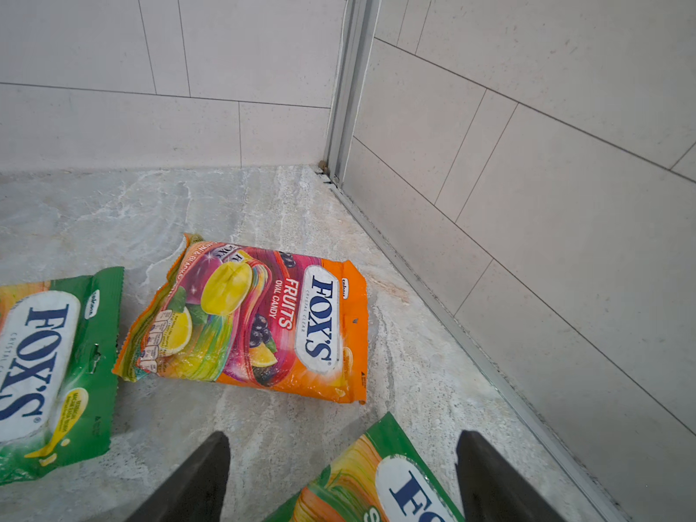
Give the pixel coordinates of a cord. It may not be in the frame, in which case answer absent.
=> absent
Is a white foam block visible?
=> No
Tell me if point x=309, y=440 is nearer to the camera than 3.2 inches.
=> No
